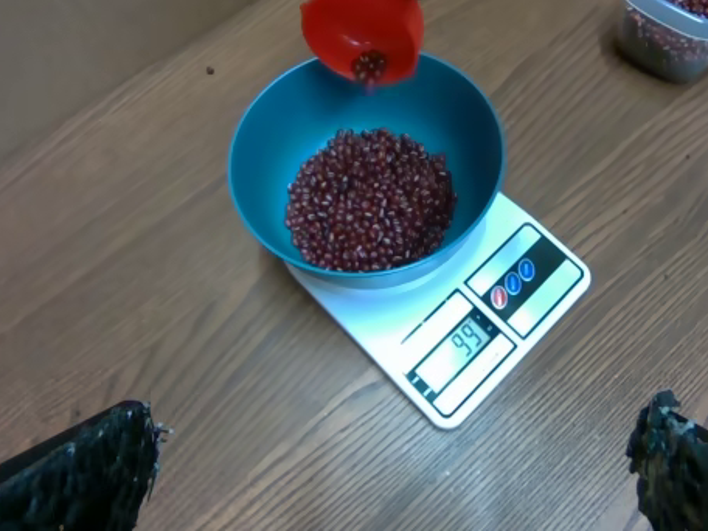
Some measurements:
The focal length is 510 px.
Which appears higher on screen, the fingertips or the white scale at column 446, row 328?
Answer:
The white scale at column 446, row 328 is higher in the 2D image.
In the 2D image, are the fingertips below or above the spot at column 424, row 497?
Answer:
In the 2D image, the fingertips are above the spot at column 424, row 497.
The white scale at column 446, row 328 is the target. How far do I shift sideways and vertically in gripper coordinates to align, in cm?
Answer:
Move 3.0cm right and 12.1cm down.
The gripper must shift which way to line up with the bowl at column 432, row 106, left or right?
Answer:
right
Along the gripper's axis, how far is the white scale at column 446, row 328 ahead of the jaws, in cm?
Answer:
Close to 20.9cm.
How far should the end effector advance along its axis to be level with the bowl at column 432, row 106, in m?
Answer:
I'd say 0.295m.
